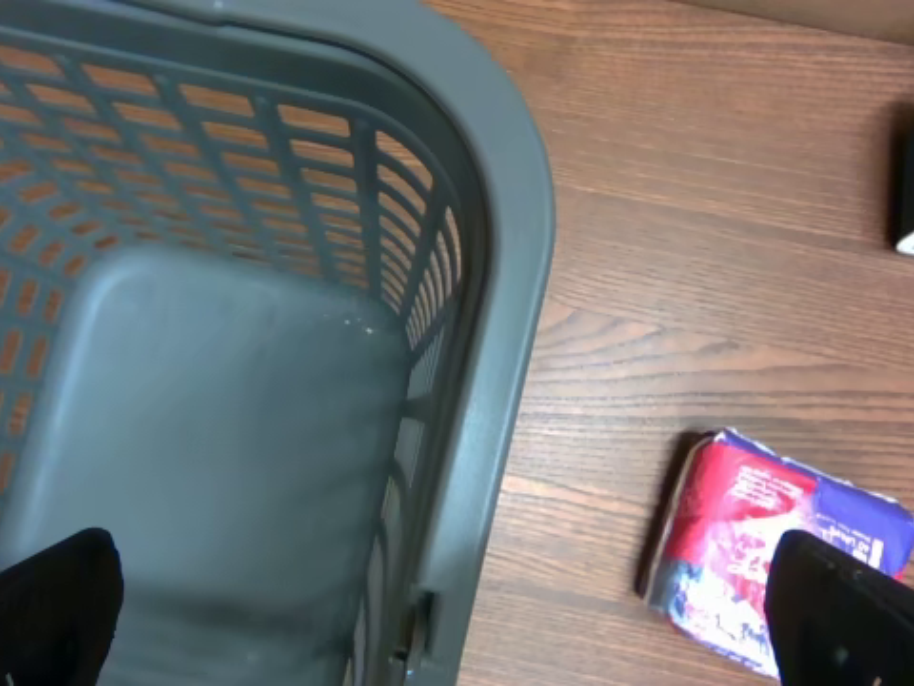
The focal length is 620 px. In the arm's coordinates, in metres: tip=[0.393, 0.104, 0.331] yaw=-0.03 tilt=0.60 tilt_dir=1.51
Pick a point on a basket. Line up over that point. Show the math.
Basket: at (486, 286)
Spot straight below the gripper: (424, 521)
Gap right in the image ≈ 0.014 m
Gap up in the image ≈ 0.055 m
Image right, in the arm's axes = (cos(yaw), sin(yaw)) = (cos(-0.03), sin(-0.03)) = (1.000, -0.030)
Image up, in the arm's axes = (-sin(yaw), cos(yaw)) = (0.030, 1.000)
Move = gap right × image right + gap up × image up = 0.014 × (1.000, -0.030) + 0.055 × (0.030, 1.000) = (0.016, 0.055) m
Target = tip + move = (0.393, 0.104) + (0.016, 0.055) = (0.409, 0.159) m
Length of the move = √(0.016² + 0.055²) = 0.057 m
Lined up already (within 0.02 m)? 0.057 ≥ 0.02, so no
